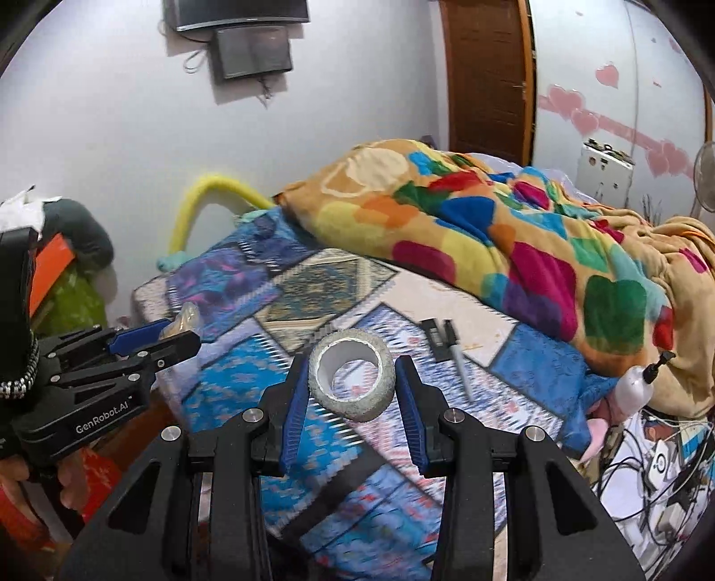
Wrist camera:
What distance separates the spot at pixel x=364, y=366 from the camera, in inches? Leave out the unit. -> 13.8
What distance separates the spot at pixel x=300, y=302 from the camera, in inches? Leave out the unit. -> 18.2
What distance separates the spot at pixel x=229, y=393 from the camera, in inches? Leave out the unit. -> 13.5
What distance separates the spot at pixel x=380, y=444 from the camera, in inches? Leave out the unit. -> 10.6
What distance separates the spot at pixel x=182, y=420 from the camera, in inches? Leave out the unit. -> 16.2
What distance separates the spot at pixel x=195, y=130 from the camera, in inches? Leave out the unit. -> 35.5
